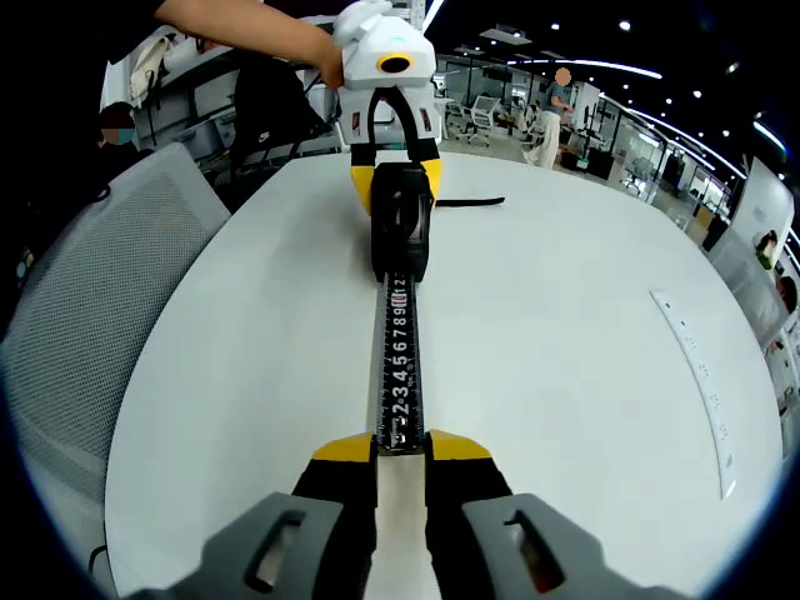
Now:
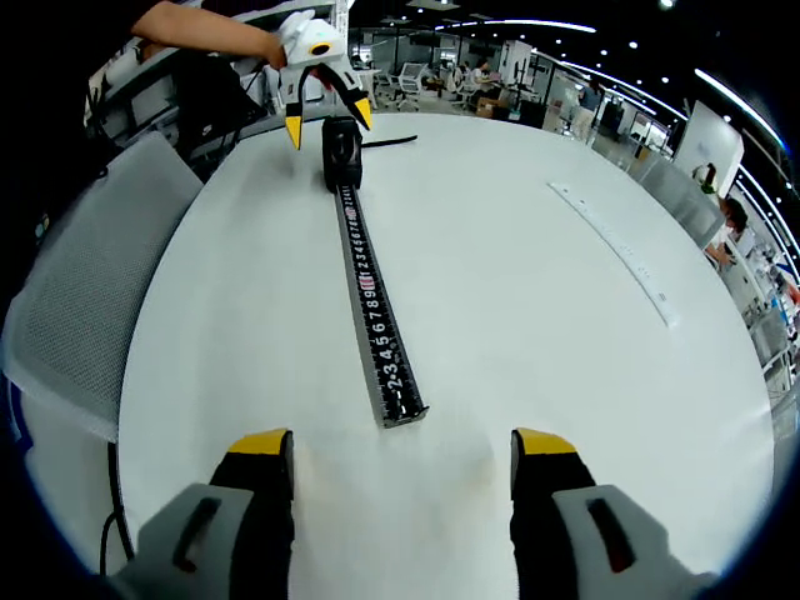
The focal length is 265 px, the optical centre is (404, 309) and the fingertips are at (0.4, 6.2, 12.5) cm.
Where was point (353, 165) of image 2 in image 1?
[415, 245]
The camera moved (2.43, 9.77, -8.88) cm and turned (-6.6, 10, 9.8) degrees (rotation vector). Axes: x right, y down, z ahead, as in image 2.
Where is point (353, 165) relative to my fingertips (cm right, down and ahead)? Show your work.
Same point in image 1: (415, 245)
Lens distortion: too large to triangulate
Estimated depth ≈ 26.3 cm
Right of the camera ≈ -5.8 cm
Down from the camera ≈ -16.2 cm
Offset = (right, down, depth) - fingertips = (-5.8, -16.2, 26.3) - (0.4, 6.2, 12.5) = (-6.2, -22.4, 13.8) cm
Is that point where the fingertips would close? no
